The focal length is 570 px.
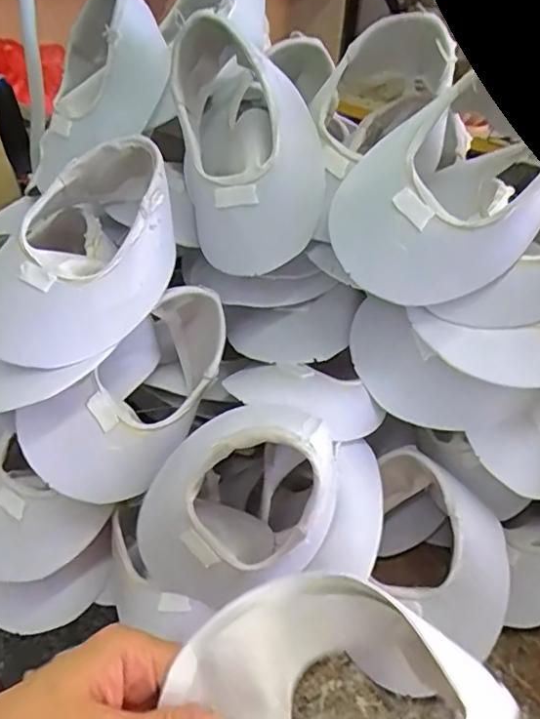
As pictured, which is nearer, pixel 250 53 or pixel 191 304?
pixel 250 53

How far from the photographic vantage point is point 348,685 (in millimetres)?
375

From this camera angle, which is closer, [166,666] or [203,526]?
[166,666]

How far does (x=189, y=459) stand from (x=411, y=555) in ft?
0.711

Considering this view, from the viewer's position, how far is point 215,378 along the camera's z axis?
1.280 feet

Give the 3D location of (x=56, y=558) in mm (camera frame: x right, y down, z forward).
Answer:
(-142, 132, 381)

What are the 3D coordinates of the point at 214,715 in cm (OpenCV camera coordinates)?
(-2.5, 16.0, 25.7)

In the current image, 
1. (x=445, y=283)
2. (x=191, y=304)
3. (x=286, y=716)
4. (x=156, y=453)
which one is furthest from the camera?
(x=191, y=304)

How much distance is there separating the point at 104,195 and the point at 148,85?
98 mm

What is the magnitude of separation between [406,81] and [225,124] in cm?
13.3

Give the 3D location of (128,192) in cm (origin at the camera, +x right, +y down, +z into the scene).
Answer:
(-9.9, -11.6, 39.7)

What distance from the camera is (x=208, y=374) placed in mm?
388

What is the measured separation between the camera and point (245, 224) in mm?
367

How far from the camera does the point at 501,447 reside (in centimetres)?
37.6

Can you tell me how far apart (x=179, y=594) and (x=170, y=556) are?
2.7cm

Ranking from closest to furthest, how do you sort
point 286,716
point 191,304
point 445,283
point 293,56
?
point 286,716, point 445,283, point 191,304, point 293,56

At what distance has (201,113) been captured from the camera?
41.3 centimetres

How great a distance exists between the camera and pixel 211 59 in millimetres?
392

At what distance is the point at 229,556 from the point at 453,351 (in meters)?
0.182

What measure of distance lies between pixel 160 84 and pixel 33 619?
398 mm

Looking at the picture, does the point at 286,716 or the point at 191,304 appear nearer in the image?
the point at 286,716

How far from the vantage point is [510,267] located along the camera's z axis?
1.091 ft

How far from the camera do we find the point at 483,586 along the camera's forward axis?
1.219 feet
